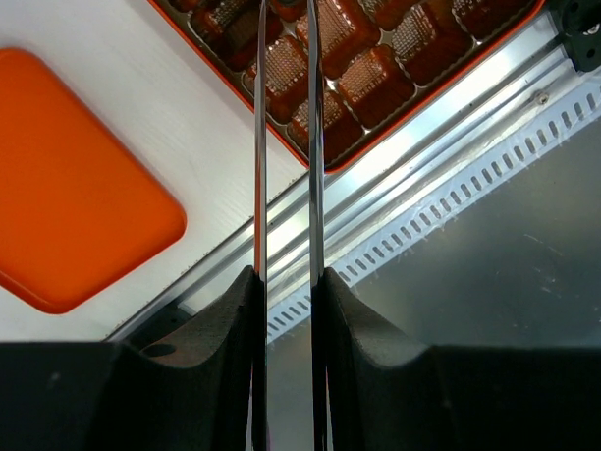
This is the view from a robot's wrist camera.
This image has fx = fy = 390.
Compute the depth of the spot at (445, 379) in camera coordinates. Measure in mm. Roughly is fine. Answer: Roughly 33 mm from the viewpoint.
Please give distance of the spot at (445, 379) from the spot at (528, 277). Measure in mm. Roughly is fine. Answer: Straight line: 462 mm.
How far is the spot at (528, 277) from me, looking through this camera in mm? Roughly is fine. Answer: That's 425 mm.
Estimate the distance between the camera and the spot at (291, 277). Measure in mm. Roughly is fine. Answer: It's 392 mm away.
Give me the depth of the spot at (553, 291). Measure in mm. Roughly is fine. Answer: About 439 mm.
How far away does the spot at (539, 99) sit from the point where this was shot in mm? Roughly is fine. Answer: Its depth is about 319 mm.
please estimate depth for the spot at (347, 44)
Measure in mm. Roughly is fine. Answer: Maybe 267 mm.
